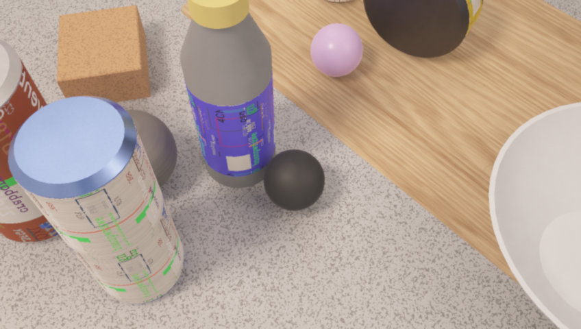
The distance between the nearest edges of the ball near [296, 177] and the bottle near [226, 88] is 0.4 centimetres.
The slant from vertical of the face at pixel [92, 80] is 0 deg.
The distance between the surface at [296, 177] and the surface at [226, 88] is 7.5 centimetres.
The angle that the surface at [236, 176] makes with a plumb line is 1 deg.
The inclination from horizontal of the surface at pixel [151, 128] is 37 deg.
